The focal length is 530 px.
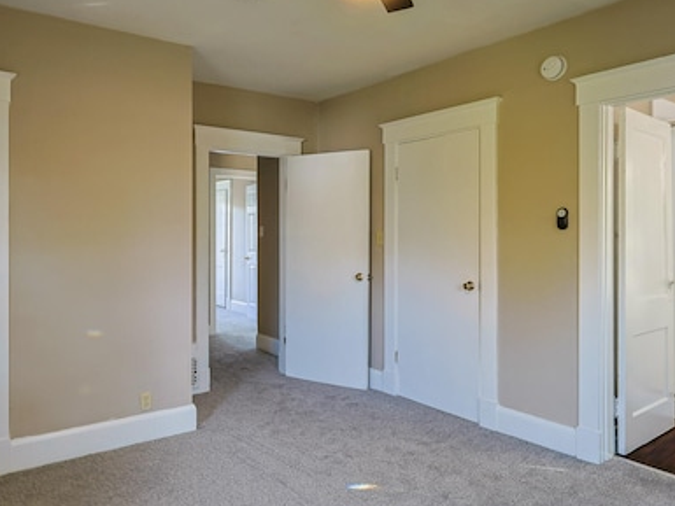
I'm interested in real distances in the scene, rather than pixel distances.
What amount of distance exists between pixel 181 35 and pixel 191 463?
99.3 inches

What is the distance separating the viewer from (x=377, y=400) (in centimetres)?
417

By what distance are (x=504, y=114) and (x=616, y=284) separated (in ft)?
4.02

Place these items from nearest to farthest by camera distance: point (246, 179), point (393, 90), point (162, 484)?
point (162, 484), point (393, 90), point (246, 179)

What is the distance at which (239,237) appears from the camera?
8.45 metres

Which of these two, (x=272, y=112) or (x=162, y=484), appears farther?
(x=272, y=112)

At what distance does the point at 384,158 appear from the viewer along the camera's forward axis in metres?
4.33

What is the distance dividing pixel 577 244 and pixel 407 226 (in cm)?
131

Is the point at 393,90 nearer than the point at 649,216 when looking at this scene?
No

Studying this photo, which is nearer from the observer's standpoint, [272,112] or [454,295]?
[454,295]

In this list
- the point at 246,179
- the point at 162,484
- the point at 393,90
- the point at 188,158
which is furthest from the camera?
the point at 246,179

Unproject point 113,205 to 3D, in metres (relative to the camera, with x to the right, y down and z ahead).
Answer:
(-1.34, -0.28, 3.07)

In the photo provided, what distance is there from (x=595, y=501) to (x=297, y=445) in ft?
5.10

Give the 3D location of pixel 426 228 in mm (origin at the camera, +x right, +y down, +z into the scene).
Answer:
(646, -186, 4029)

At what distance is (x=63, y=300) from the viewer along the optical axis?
292 centimetres

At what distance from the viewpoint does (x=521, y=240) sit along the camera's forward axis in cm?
347

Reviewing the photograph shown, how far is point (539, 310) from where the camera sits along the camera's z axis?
339 cm

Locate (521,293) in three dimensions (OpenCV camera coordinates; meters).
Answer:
(1.14, 0.25, 3.47)

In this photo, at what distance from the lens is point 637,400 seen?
11.1 feet

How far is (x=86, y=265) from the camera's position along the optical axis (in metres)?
2.99

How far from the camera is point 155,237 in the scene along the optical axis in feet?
10.7

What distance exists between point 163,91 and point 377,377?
8.97ft

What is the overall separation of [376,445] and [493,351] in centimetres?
100
